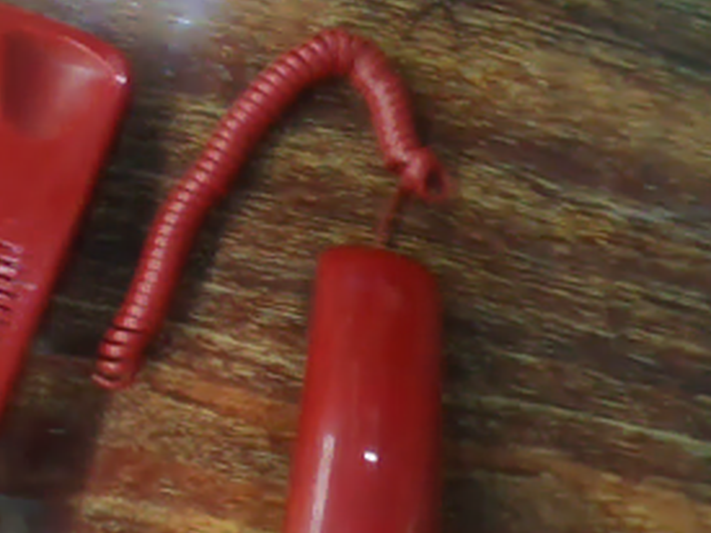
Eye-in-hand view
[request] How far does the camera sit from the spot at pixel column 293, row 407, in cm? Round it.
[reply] Roughly 43 cm.
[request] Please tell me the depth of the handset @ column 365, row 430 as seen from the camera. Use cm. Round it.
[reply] Roughly 38 cm.
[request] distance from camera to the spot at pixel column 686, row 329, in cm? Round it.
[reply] Roughly 46 cm.
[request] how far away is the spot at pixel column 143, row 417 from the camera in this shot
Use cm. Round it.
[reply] Roughly 41 cm.
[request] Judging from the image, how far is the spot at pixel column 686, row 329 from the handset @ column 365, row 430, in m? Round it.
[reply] Roughly 0.15 m.
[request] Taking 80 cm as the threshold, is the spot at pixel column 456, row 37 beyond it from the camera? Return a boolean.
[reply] False
